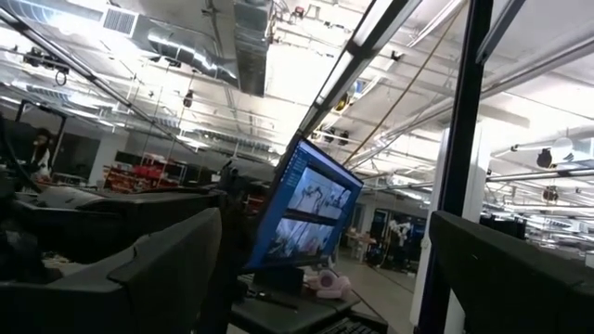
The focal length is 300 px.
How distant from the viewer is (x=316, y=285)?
115.5 cm

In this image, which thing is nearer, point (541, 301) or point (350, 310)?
point (541, 301)

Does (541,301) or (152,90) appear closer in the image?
(541,301)

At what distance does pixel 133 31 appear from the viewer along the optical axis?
10.926 feet

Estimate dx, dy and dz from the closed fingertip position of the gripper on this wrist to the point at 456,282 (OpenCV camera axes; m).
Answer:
(0.038, 0.016, -0.018)

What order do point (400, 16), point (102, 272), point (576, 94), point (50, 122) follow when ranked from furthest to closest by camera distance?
point (50, 122) → point (576, 94) → point (400, 16) → point (102, 272)

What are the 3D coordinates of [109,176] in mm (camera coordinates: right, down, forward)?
(-3058, 113, 4782)

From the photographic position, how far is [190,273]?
8.3 cm

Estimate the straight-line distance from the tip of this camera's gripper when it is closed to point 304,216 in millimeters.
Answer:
934

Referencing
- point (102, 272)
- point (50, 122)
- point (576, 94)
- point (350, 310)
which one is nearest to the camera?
point (102, 272)

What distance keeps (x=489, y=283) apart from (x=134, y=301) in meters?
0.085

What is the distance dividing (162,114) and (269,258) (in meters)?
4.935

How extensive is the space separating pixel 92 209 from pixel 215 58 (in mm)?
3903

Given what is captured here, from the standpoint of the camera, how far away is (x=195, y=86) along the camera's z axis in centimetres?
475.8

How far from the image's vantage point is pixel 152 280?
66 mm

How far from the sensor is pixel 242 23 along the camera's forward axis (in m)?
2.881

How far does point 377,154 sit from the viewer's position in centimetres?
507.8

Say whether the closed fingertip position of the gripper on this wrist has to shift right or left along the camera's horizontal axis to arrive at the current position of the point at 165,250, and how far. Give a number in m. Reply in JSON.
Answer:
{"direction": "left", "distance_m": 0.043}

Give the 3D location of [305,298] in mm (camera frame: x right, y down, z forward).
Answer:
(22, 455, 1061)

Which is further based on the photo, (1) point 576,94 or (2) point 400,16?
(1) point 576,94

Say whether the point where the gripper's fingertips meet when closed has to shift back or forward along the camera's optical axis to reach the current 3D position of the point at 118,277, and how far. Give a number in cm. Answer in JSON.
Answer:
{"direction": "back", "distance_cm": 5.0}

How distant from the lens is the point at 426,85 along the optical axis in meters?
3.466

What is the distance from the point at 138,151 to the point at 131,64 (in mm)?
1376

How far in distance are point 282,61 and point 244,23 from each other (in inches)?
30.08

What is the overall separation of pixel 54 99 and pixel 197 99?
217.5 centimetres

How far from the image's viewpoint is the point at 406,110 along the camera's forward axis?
4.163 metres

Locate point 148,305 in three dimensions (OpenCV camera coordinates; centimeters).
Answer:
(-3.3, 2.9, 6.5)
